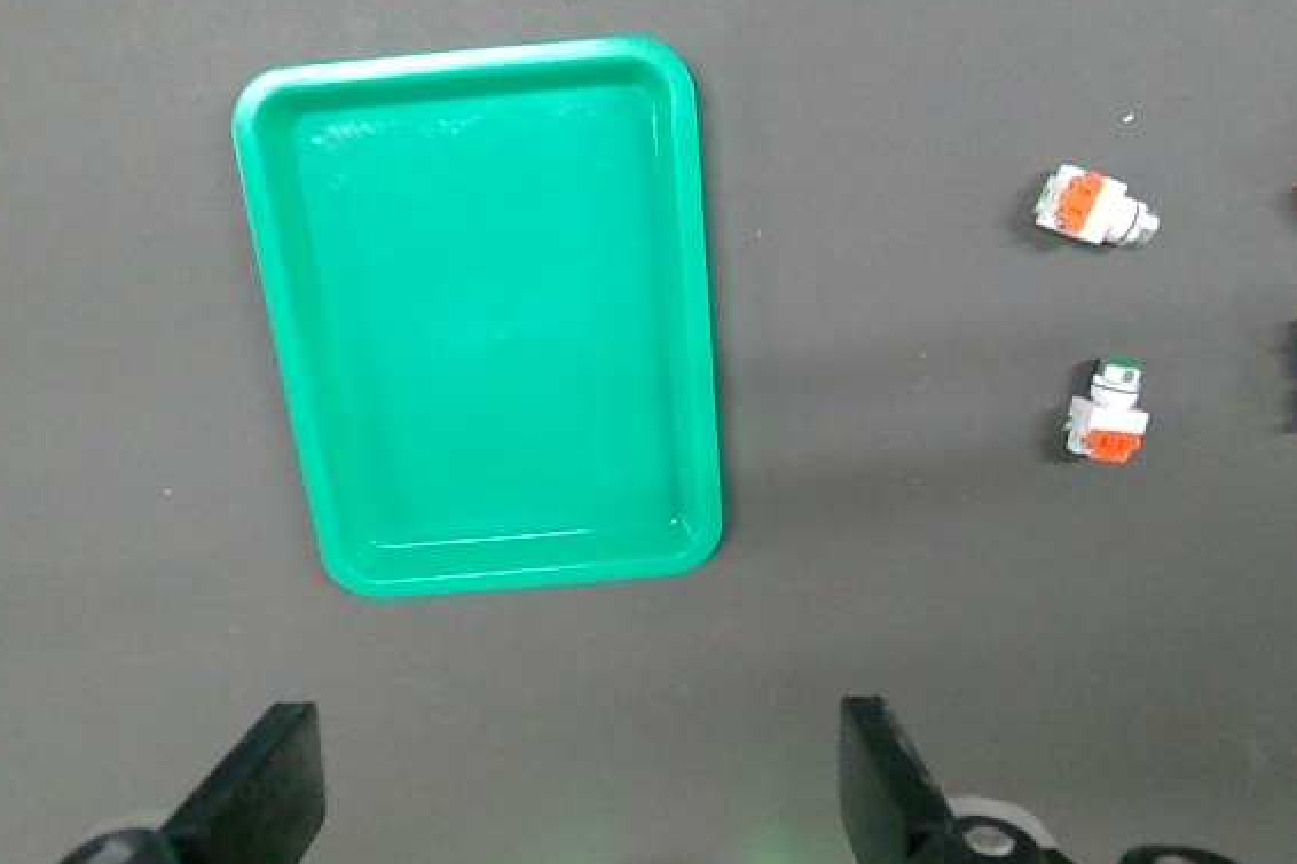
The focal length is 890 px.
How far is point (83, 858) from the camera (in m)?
0.10
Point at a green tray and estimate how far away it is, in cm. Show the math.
Position in the image: (477, 218)
Edge pixels: (459, 53), (506, 588)
Apparent span = √((506 − 459)² + (588 − 53)²) = 537 px
Real span ≈ 33.0 cm
Distance = focal length × real span / apparent span = 890 × 33.0 / 537 = 54.7 cm
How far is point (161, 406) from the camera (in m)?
0.58
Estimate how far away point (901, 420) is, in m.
0.59
